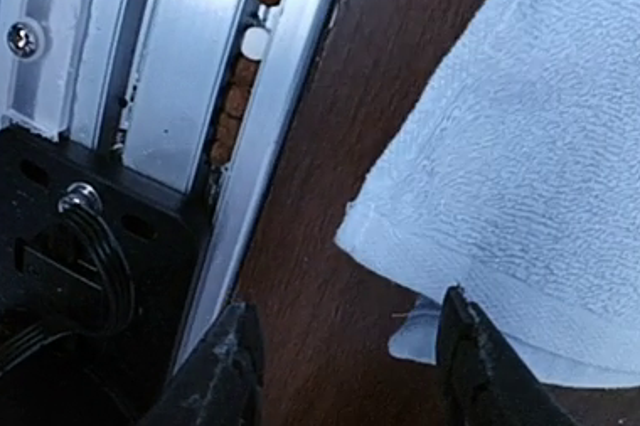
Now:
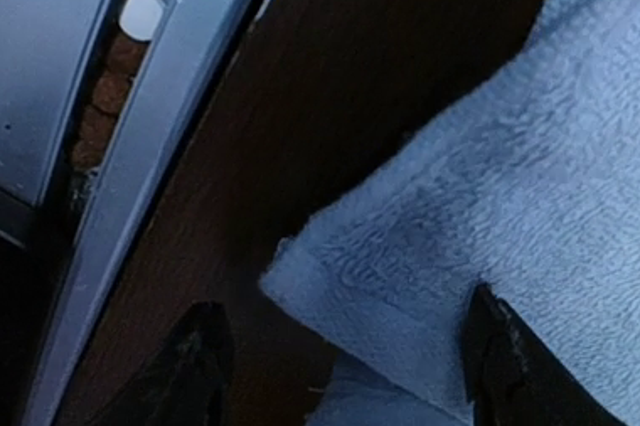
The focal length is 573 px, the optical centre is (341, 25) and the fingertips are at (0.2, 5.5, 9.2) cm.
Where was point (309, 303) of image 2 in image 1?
[374, 250]
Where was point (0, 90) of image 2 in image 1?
[160, 104]
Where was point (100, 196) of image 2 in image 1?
[233, 176]
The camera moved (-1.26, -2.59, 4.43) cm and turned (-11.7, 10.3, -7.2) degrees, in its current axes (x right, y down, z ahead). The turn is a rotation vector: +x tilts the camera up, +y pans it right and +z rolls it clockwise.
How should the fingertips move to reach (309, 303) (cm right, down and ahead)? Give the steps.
Same point in image 1: (374, 250)
Lens distortion: significant, but it mostly cancels in the depth
Without the rotation = (374, 250) rotated by (11.7, -10.3, 7.2) degrees = (251, 121)
Disparity in y = 121 − 303 = -182 px
Pixels from centre = 121 − 25 = 96 px
Depth = (focal length × move down − pixels from centre × move ahead) ÷ disparity = (573 × (-2.59) − 96 × 4.43) ÷ (-182) = (-1484.07 − 425.28) ÷ (-182) = -1909.35 ÷ (-182) = 10.5 cm
Right of the camera ≈ -0.6 cm
Down from the camera ≈ 5.6 cm
Offset = (right, down, depth) − fingertips = (-0.6, 5.6, 10.5) − (0.2, 5.5, 9.2) = (-0.8, 0.1, 1.3) cm
Would the fingertips close on that exact spot? maybe
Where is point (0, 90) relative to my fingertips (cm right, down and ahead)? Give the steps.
Same point in image 1: (160, 104)
Lens distortion: significant, but it mostly cancels in the depth
Without the rotation = (160, 104) rotated by (11.7, -10.3, 7.2) degrees = (38, -44)
Disparity in y = -44 − 90 = -134 px
Pixels from centre = -44 − 25 = -69 px
Depth = (focal length × move down − pixels from centre × move ahead) ÷ disparity = (573 × (-2.59) − (-69) × 4.43) ÷ (-134) = (-1484.07 − (-305.67)) ÷ (-134) = -1178.4 ÷ (-134) = 8.8 cm
Right of the camera ≈ -6.0 cm
Down from the camera ≈ 1.1 cm
Offset = (right, down, depth) − fingertips = (-6.0, 1.1, 8.8) − (0.2, 5.5, 9.2) = (-6.2, -4.4, -0.4) cm
Would the fingertips close on that exact spot? no
